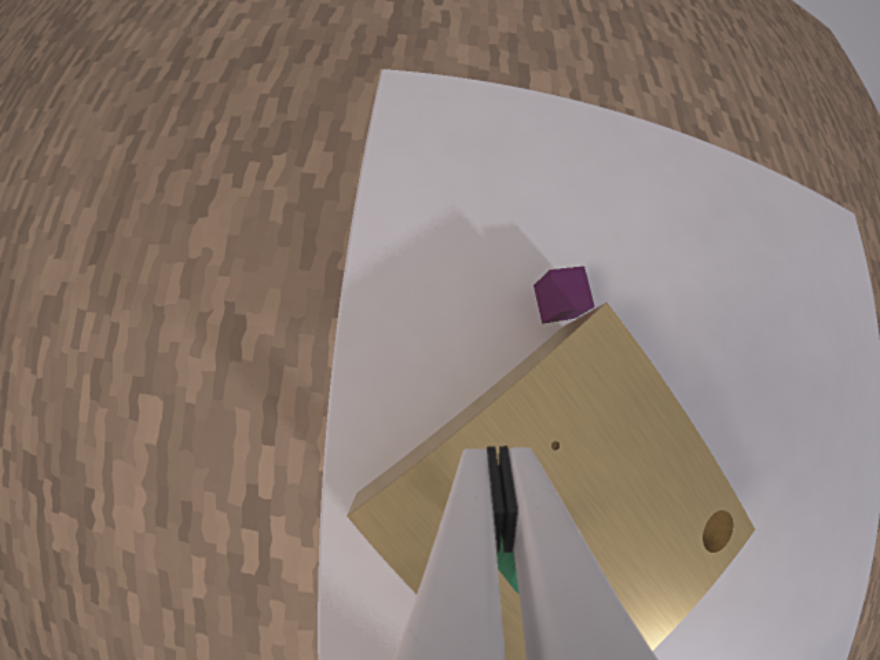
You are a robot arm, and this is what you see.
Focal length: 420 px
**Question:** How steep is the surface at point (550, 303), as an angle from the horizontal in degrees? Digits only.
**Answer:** 89

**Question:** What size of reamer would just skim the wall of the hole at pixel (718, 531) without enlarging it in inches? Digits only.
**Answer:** 1.1

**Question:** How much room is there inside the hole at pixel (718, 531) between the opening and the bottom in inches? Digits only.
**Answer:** 0.6

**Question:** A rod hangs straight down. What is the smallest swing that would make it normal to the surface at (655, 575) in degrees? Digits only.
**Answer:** 0

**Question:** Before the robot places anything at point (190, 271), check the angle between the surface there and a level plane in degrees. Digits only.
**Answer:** 0

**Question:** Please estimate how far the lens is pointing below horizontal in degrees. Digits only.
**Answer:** 76

